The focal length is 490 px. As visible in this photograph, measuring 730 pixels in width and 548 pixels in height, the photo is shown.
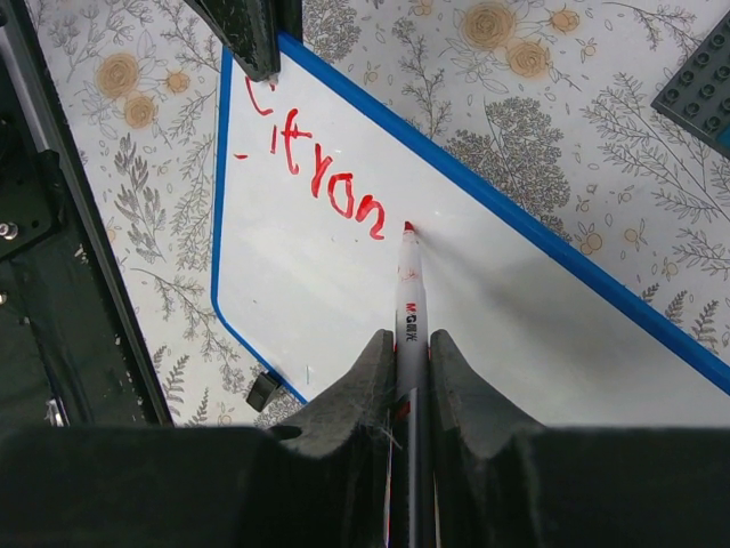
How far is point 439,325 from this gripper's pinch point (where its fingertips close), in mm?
55

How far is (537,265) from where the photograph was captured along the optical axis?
0.154m

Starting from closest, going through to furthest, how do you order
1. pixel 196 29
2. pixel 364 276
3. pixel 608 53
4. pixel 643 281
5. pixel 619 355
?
pixel 619 355, pixel 364 276, pixel 643 281, pixel 608 53, pixel 196 29

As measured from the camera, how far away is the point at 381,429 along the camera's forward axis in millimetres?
90

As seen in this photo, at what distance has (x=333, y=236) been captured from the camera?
8.70 inches

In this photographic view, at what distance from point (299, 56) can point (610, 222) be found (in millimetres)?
235

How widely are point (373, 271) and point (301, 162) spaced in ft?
0.179

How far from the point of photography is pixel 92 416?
1.269ft

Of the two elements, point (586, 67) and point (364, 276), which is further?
point (586, 67)

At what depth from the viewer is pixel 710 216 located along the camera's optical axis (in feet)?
0.989

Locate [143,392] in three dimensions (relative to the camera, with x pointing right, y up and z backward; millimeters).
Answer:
(-163, -88, -381)

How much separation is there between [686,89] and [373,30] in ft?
0.749

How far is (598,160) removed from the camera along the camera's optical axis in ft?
1.065

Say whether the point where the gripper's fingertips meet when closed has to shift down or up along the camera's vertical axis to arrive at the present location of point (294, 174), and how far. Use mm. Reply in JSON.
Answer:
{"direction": "up", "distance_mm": 63}

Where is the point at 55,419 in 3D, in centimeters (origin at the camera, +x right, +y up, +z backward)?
(-22.8, -10.8, -38.7)

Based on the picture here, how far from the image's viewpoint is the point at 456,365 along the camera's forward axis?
11.0 centimetres

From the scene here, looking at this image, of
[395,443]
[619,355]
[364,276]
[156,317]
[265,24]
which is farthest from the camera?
[156,317]

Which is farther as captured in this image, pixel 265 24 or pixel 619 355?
pixel 265 24

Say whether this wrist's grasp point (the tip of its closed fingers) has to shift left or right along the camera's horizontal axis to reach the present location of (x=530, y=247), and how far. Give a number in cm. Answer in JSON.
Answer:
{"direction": "right", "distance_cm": 3.8}

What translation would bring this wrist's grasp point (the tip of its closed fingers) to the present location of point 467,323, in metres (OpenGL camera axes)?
(0.025, 0.001, -0.040)

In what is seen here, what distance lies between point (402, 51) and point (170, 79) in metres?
0.190

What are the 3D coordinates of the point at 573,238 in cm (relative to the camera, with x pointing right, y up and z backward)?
(14.1, 2.4, -32.1)

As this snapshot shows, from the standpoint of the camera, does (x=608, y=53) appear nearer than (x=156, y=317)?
Yes

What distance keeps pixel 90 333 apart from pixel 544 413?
351mm

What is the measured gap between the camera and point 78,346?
39.8 cm

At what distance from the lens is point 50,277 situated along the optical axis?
16.26 inches

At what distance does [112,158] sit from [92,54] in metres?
0.098
